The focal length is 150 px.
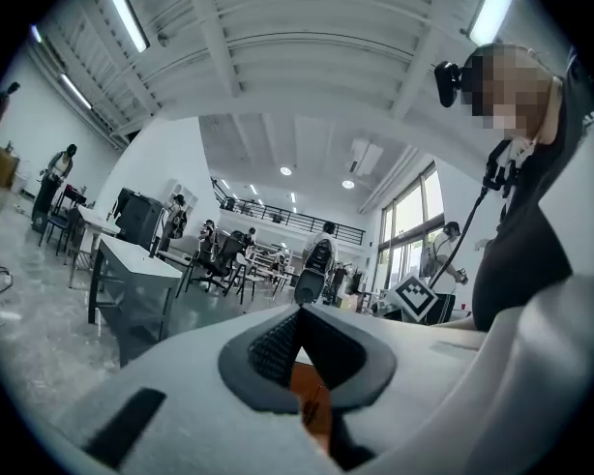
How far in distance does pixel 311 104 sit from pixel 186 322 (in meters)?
2.569

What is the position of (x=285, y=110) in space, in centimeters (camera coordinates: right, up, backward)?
(-13.3, 147.3, -137.4)

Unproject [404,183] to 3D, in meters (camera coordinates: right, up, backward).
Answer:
(3.758, 1.877, -4.236)

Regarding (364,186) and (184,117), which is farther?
(364,186)

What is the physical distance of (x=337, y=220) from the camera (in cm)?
695.3

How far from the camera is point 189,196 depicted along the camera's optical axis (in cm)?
367.3

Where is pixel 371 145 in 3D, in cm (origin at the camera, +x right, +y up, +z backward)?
(243.6, 302.6, -403.1)

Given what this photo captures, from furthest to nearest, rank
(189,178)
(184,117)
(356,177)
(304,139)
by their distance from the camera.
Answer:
(356,177) > (304,139) > (189,178) > (184,117)

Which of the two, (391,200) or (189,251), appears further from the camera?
(391,200)

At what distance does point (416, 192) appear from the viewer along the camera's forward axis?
3.819m

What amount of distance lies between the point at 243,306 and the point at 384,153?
19.688 feet

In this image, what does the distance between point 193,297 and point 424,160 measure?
6.084 metres

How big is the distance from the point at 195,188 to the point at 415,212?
6.838 metres

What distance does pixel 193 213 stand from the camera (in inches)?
160.15

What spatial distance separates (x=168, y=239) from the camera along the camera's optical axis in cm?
172.5

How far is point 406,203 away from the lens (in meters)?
4.333

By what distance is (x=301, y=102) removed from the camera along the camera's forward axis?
4.265 ft

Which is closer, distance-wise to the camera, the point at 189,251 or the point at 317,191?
the point at 189,251

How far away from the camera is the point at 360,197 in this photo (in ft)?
21.947

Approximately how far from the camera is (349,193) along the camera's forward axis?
22.053 ft

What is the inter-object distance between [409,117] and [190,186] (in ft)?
16.700

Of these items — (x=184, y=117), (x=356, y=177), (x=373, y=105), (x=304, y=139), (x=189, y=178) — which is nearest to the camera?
(x=373, y=105)

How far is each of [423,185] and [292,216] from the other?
5508mm
